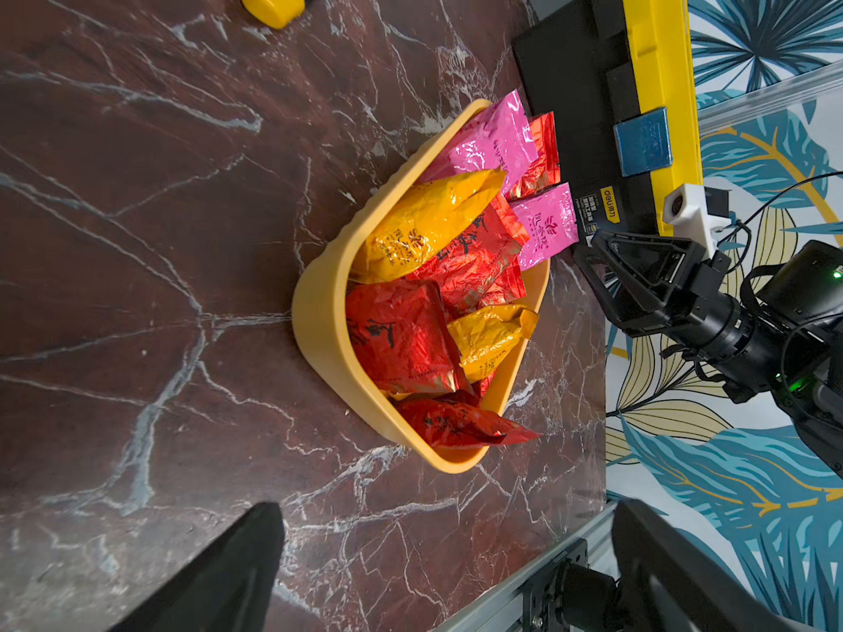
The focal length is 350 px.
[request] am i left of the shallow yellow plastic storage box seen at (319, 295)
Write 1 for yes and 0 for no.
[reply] 0
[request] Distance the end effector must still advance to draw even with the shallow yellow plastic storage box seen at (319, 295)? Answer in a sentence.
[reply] Measured along the approach axis, the fingertips are short of the shallow yellow plastic storage box seen at (319, 295) by 9.4 centimetres.
